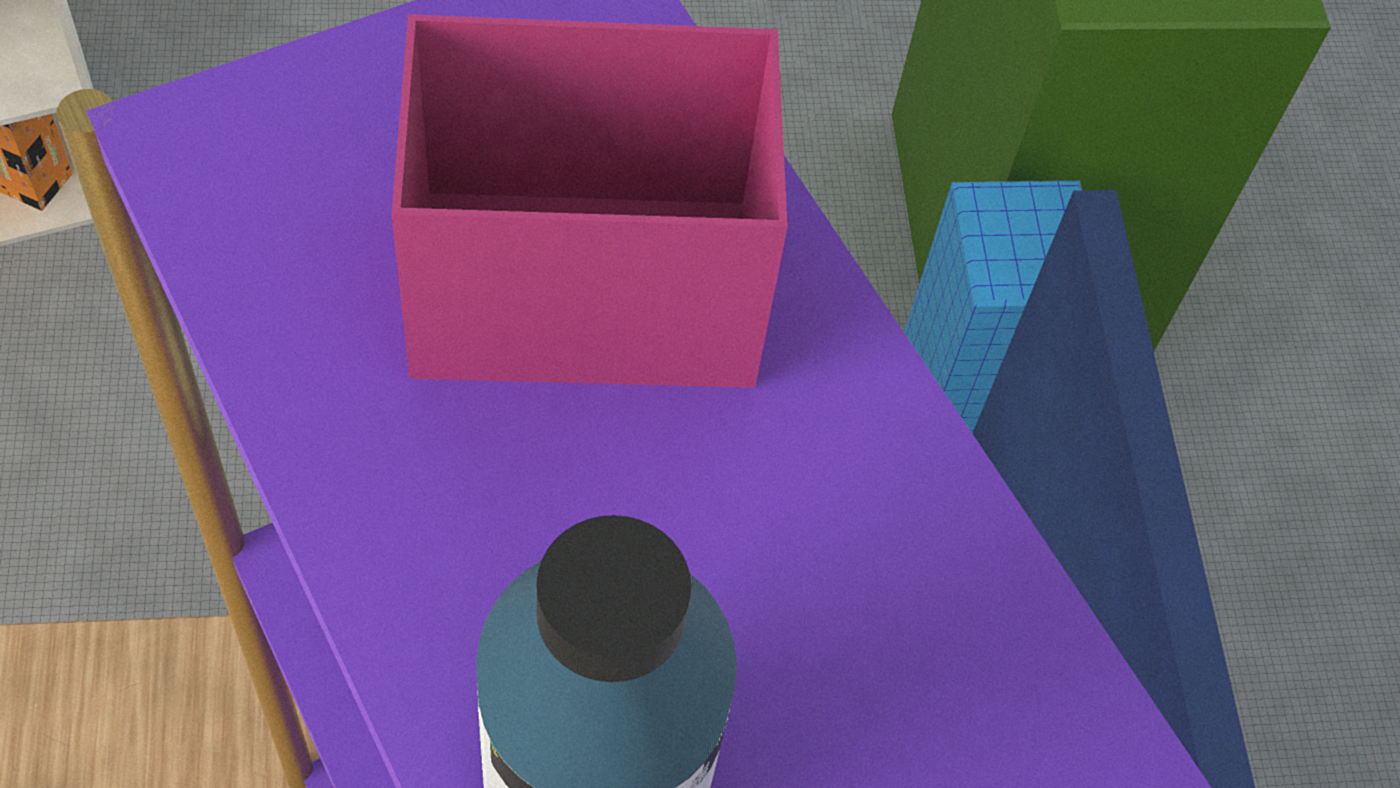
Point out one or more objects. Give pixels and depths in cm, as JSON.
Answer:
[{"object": "bin", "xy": [588, 155], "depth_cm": 54.4}]

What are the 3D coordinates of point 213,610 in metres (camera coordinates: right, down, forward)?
(-0.498, 0.222, 1.910)

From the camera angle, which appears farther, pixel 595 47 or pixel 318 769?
pixel 318 769

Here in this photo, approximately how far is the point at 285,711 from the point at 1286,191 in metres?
1.664

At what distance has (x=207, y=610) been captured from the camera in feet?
6.266

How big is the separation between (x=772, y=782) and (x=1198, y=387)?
175.6cm

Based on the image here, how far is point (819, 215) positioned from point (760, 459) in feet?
0.287

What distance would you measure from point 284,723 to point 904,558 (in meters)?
0.577

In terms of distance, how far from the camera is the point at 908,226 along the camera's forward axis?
2225mm

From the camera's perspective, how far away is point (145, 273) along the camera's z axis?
0.632 m

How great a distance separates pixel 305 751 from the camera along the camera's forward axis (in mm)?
1053

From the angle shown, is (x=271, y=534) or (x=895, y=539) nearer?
(x=895, y=539)

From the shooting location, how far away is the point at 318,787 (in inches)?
42.52

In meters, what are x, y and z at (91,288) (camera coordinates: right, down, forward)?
(-0.683, -0.118, 2.093)

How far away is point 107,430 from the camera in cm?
200.5

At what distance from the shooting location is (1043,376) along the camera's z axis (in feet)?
2.953

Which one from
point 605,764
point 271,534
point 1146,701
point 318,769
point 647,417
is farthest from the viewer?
point 318,769

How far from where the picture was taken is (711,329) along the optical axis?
1.671 ft
